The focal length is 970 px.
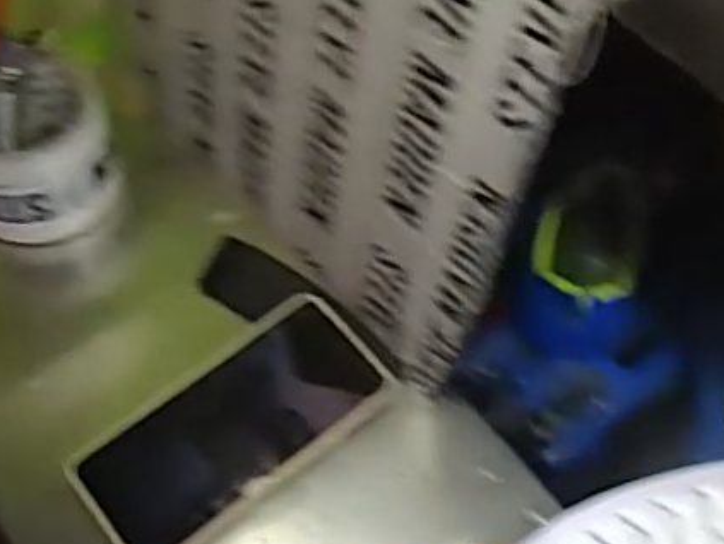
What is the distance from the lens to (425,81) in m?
0.42

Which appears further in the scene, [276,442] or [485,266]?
[276,442]

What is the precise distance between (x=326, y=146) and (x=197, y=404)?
0.16 metres

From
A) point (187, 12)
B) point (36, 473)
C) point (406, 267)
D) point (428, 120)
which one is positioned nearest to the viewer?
point (428, 120)

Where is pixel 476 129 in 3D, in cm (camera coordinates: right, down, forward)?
(4.7, -5.9, 40.4)

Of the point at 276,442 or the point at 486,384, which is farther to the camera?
the point at 486,384

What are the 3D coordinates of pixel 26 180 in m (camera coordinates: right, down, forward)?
(-0.193, -0.053, 0.558)

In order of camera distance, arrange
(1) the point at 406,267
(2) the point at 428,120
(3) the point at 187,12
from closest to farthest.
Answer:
1. (2) the point at 428,120
2. (1) the point at 406,267
3. (3) the point at 187,12

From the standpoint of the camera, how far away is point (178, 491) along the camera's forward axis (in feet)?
1.65

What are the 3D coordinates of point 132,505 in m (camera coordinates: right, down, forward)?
(-0.118, 0.120, 0.497)

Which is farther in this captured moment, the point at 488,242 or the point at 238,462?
the point at 238,462

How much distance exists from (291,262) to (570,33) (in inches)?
11.49

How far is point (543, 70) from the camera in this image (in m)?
0.36

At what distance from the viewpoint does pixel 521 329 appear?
592mm

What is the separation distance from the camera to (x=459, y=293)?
472 mm

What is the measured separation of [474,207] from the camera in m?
0.43

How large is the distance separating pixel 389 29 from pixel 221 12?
0.15 m

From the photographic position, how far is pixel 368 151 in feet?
1.59

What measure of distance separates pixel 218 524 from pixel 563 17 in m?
0.30

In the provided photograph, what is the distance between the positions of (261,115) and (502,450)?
0.23m

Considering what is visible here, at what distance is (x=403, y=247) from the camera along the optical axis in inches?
19.36

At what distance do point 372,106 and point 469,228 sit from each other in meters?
0.08

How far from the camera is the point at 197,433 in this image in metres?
0.52
